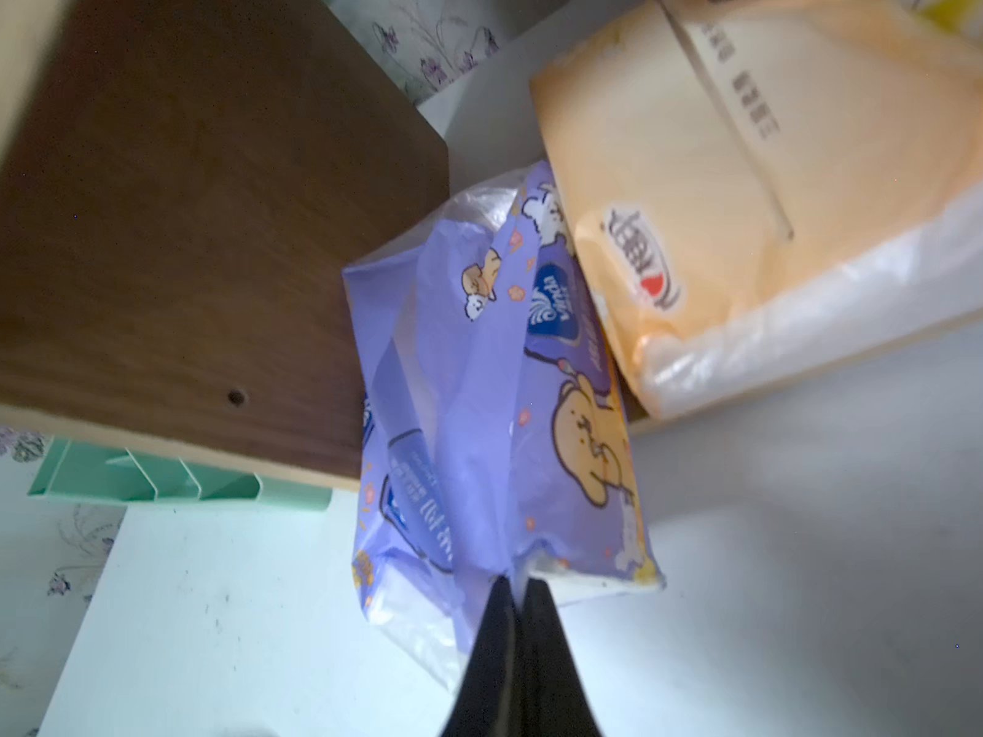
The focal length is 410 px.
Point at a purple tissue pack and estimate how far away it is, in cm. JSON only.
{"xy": [517, 464], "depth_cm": 9.5}
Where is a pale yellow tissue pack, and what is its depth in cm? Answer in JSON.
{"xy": [821, 180], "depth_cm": 8.4}
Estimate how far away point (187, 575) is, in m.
0.32
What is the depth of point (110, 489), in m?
0.35
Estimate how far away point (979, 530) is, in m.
0.10
